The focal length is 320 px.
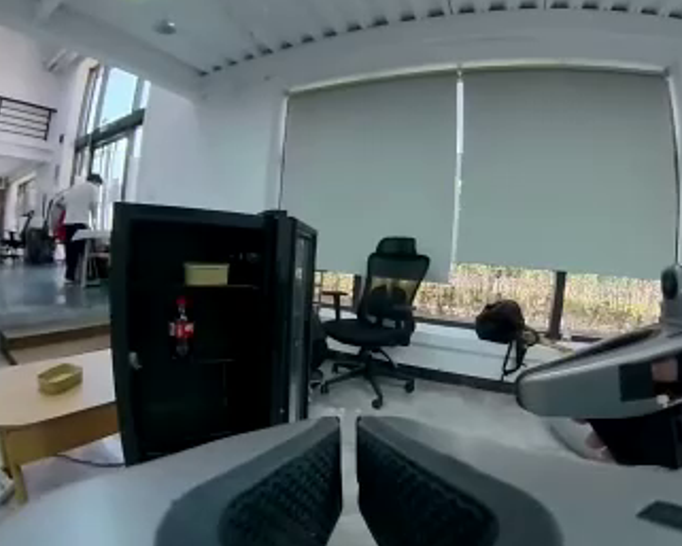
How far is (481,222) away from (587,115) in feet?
3.950

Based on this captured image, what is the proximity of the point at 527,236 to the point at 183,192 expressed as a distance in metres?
3.351

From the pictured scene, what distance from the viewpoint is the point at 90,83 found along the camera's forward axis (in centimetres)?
369.0

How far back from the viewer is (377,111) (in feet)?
8.505

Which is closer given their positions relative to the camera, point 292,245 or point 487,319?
point 292,245

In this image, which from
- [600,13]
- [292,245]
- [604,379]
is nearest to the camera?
[604,379]

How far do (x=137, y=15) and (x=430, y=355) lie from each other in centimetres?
360.8

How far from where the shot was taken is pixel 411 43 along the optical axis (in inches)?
88.09

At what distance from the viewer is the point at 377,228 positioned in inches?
104.04

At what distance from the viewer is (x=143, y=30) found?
213.7 cm

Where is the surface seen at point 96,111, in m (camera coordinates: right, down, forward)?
(-3.662, -2.380, 3.831)

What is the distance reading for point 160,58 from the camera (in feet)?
8.393

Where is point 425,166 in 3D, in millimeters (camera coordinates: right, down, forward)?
(683, -858, 2462)

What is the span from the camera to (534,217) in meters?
2.171

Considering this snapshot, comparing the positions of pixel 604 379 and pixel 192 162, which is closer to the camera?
pixel 604 379

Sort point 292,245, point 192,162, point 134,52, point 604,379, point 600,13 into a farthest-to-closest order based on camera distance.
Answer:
point 192,162 → point 134,52 → point 600,13 → point 292,245 → point 604,379

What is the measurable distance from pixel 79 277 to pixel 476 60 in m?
5.107

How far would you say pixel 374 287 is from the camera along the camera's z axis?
7.894 feet

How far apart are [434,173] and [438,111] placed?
1.736ft

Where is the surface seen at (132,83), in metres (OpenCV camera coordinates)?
(-2.822, -2.525, 3.521)

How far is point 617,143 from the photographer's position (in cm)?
185.8

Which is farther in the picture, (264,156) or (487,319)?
(264,156)

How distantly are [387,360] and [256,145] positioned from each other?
88.84 inches
